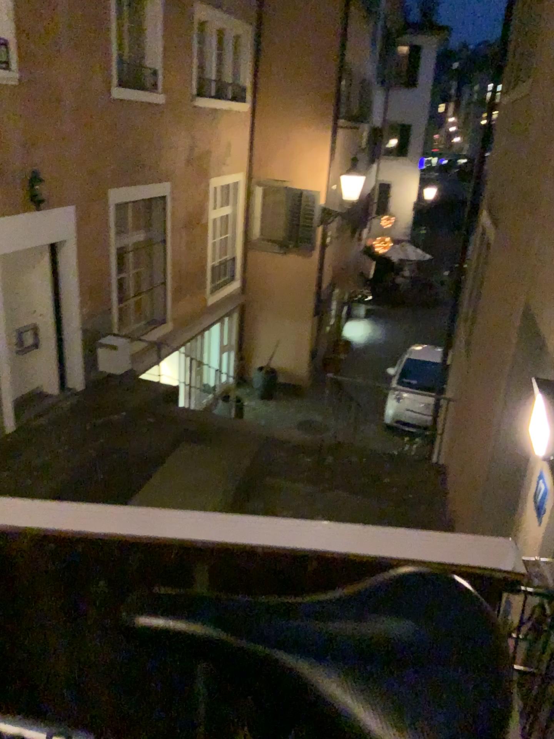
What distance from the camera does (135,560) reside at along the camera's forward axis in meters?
0.71

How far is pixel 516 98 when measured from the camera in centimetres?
420

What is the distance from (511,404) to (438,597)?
136 inches

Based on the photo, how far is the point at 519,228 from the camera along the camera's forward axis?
3695 millimetres

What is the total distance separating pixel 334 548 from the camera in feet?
2.30

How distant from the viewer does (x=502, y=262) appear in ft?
13.1

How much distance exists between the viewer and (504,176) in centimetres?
420

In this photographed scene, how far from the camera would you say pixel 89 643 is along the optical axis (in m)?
0.84

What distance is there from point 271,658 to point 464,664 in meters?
0.13

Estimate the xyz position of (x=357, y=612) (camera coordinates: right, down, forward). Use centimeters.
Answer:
(6, 18, 45)

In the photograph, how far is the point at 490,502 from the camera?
3918 millimetres

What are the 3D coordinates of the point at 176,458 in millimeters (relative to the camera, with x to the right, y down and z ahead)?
(-805, 787, 4949)

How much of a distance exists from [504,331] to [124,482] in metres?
2.86

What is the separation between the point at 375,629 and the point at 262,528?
31 cm

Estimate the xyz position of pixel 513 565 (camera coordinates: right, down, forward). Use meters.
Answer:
(0.28, 0.24, 0.71)

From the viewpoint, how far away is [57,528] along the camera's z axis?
714 mm

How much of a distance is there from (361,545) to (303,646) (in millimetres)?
300
